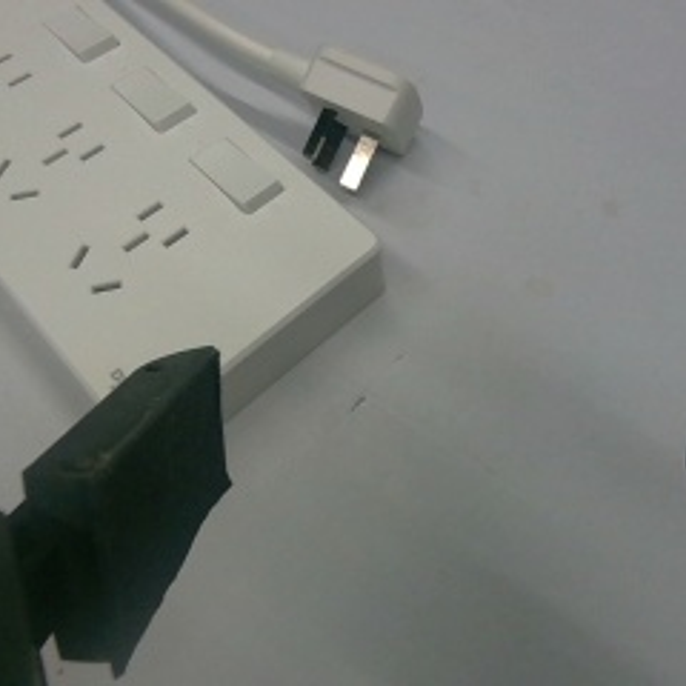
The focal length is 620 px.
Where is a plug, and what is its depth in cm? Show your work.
Location: (367, 101)
Edges: (313, 102), (408, 149)
Apparent size = √((408 − 313)² + (149 − 102)²) = 106 px
Actual size ≈ 3.5 cm
Distance = focal length × actual size ÷ apparent size = 620 × 3.5 ÷ 106 = 20.5 cm
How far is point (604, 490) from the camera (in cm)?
17.2
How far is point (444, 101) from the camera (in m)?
0.24
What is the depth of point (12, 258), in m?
0.17
